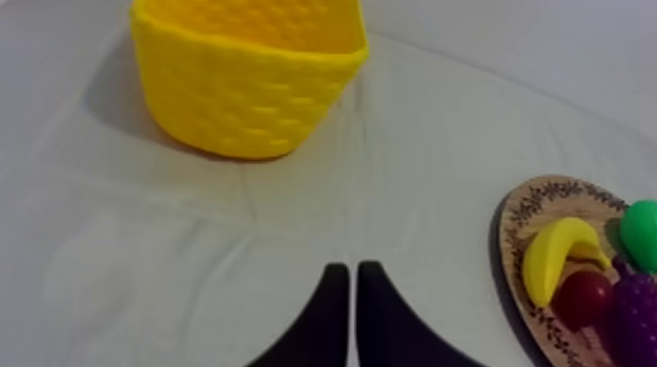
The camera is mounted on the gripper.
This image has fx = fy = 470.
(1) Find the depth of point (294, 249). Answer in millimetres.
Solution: I'd estimate 364 millimetres.
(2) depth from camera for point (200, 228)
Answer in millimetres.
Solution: Looks like 353 millimetres.
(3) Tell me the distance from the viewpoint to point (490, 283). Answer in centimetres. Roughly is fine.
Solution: It's roughly 39 centimetres from the lens.
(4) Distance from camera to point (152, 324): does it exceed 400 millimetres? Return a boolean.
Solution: False
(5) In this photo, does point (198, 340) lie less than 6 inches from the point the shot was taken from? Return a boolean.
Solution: False
